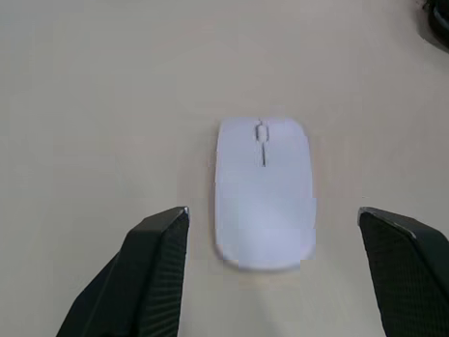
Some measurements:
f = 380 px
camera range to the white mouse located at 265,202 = 8.0 in.
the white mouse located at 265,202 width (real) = 2.1 in.
